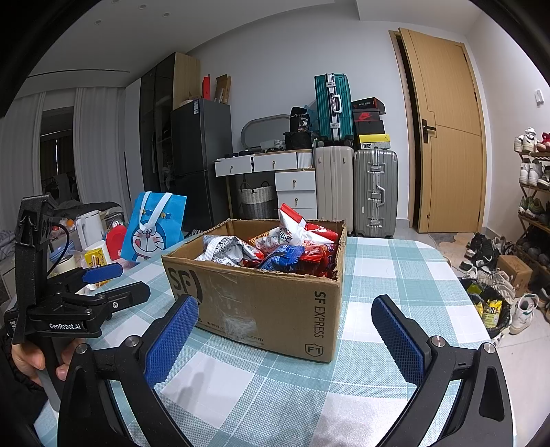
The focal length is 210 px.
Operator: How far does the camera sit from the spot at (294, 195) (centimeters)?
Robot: Estimated at 179.3 centimeters.
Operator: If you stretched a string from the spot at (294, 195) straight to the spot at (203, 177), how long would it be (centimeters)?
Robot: approx 100.3 centimeters
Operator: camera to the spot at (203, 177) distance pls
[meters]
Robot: About 2.035 meters from the camera.
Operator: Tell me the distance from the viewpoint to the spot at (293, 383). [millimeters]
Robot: Its depth is about 171 millimeters.
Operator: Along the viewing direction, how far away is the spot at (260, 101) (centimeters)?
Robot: Estimated at 204.3 centimeters.
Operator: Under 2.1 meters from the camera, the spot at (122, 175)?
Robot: no
